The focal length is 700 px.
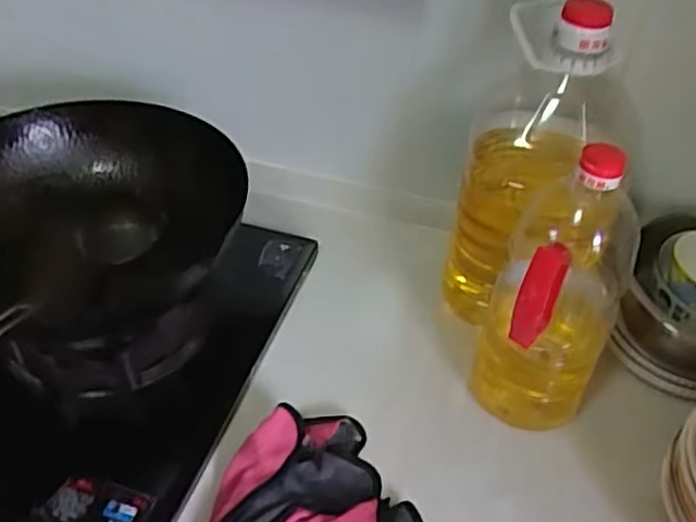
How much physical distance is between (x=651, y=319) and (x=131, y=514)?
0.510m

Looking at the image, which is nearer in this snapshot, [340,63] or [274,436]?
[274,436]

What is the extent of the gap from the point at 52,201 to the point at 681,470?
642 mm

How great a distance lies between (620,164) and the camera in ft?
1.704

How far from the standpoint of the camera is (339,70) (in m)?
0.945

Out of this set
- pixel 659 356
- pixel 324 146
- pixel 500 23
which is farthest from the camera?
pixel 324 146

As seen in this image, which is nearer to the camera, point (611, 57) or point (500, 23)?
point (611, 57)

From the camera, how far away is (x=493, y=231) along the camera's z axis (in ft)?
2.357

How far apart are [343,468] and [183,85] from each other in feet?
2.002

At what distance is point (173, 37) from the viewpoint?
863mm

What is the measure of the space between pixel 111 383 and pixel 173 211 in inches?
7.33

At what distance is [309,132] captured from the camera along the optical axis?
1133 mm

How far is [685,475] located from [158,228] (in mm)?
537

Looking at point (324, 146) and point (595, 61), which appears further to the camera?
point (324, 146)

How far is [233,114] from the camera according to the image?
3.544 feet

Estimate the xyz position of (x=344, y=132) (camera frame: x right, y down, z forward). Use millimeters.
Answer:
(-6, -204, 1110)

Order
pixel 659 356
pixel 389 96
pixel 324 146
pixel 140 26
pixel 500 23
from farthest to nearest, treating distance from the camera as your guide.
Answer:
pixel 324 146, pixel 389 96, pixel 140 26, pixel 500 23, pixel 659 356

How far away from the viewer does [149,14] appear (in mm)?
838

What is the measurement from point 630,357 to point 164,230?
49.1cm

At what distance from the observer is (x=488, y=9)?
0.734m

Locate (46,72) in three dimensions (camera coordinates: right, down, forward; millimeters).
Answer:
(-400, -250, 927)

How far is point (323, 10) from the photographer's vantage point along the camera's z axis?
2.560ft

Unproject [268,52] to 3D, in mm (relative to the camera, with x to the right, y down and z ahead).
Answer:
(-104, -272, 912)
